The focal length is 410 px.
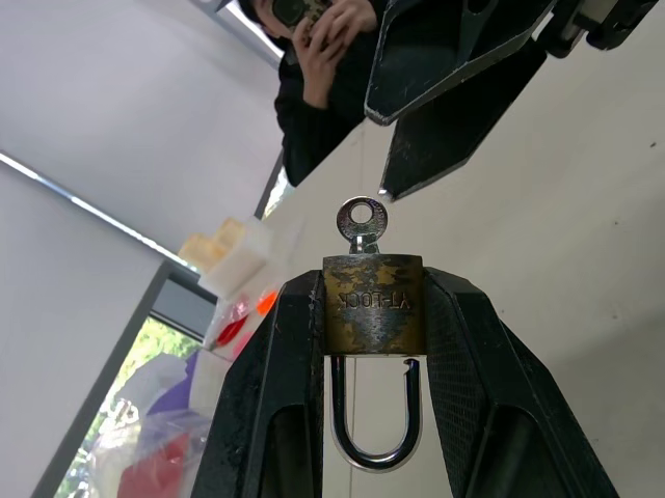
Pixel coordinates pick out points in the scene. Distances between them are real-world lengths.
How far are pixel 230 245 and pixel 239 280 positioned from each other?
6.5 cm

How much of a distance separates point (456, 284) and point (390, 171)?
0.050 m

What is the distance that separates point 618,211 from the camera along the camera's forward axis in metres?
0.214

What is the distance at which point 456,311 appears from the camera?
72mm

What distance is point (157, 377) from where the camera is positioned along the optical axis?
460 millimetres

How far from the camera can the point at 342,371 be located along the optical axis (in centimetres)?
10.0

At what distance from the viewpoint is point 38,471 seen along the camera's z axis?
682 millimetres

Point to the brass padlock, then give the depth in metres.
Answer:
(371,305), 0.094 metres

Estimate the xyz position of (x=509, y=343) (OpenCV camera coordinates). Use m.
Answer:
(0.029, 0.015, 0.066)

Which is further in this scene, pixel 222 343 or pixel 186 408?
pixel 222 343

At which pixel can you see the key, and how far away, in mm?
(361, 222), 110 mm

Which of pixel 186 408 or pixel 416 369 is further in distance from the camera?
pixel 186 408

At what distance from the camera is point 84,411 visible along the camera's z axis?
72.8 centimetres

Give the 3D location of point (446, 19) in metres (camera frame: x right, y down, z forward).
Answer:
(0.026, -0.053, 0.093)

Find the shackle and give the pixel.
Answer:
(375, 416)

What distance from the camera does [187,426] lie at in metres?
0.363

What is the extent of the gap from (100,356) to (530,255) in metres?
0.891

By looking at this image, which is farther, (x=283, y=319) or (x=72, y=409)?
(x=72, y=409)

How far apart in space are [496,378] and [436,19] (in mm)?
80

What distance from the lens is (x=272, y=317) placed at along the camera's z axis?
75 millimetres
